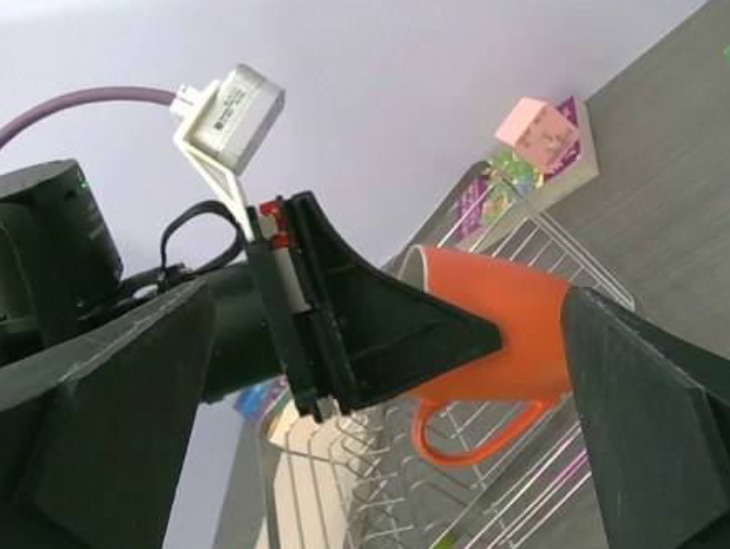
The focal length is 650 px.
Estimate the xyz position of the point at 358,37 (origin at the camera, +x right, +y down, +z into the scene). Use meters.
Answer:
(-0.008, -0.280, 0.744)

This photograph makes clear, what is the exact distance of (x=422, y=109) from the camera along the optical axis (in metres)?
0.806

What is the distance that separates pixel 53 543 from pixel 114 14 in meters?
0.792

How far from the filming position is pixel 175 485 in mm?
132

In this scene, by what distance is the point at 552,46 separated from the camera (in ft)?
2.388

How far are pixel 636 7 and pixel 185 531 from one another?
94.9 centimetres

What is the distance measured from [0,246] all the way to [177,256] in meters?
0.810

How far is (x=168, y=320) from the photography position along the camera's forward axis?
4.90 inches

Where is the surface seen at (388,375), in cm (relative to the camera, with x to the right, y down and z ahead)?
(1.1, 4.6, 30.1)

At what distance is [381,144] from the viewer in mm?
850

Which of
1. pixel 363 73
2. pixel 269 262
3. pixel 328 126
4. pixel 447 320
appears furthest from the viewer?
pixel 328 126

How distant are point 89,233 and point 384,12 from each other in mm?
556

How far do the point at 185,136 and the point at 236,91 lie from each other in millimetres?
28

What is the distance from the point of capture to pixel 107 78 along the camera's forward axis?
2.684 feet

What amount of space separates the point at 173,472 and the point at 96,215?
0.165 metres

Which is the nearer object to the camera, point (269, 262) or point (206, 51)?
point (269, 262)

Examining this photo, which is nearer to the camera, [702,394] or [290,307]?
[702,394]

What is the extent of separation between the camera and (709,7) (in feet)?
2.155

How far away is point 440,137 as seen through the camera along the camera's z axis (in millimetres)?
835

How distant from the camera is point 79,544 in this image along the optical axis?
94 mm

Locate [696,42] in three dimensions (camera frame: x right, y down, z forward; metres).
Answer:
(0.352, -0.247, 0.650)

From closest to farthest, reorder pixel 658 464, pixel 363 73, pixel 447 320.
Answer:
pixel 658 464 < pixel 447 320 < pixel 363 73

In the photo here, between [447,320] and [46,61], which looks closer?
[447,320]
